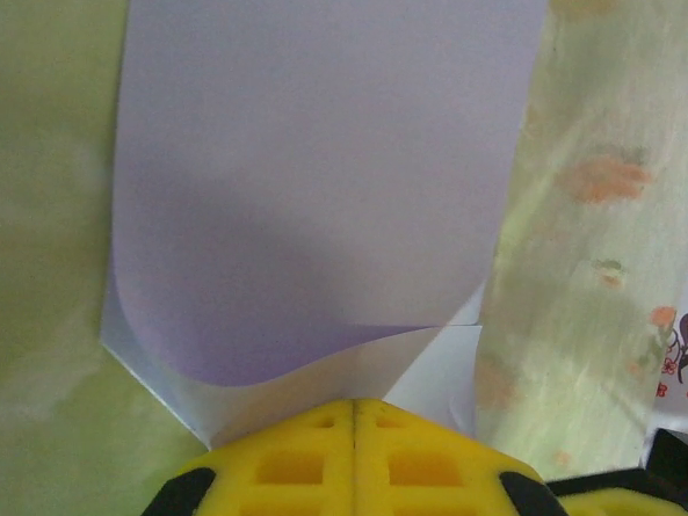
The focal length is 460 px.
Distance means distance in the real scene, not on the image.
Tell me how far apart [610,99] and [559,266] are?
7.6cm

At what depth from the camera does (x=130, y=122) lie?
0.180ft

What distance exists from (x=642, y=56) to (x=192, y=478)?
25.4cm

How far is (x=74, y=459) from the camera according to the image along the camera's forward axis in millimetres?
58

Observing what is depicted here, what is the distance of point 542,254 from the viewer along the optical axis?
0.539 ft

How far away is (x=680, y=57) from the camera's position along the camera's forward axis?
10.78 inches

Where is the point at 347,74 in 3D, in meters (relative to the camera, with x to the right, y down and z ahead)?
(0.001, -0.032, 0.078)

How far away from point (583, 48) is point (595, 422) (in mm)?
244

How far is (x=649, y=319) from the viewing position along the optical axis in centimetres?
38.1

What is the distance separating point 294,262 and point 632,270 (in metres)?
0.287

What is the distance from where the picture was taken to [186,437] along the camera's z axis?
7.0 centimetres

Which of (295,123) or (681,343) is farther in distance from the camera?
(681,343)

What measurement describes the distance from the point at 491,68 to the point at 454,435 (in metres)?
0.088

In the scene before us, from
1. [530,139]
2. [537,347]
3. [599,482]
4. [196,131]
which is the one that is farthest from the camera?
[537,347]

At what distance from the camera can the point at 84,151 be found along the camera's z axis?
0.171ft

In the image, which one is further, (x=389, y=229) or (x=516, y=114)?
(x=516, y=114)

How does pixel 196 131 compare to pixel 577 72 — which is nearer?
pixel 196 131

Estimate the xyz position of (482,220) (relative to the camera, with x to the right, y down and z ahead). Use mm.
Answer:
(38, -10, 125)

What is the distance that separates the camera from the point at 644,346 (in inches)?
15.26

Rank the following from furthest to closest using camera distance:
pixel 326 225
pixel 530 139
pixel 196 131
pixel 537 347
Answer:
1. pixel 537 347
2. pixel 530 139
3. pixel 326 225
4. pixel 196 131

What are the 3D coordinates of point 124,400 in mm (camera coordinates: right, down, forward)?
(-30, 19, 62)

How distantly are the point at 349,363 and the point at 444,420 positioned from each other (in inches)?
2.03

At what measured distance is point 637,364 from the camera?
0.380 meters
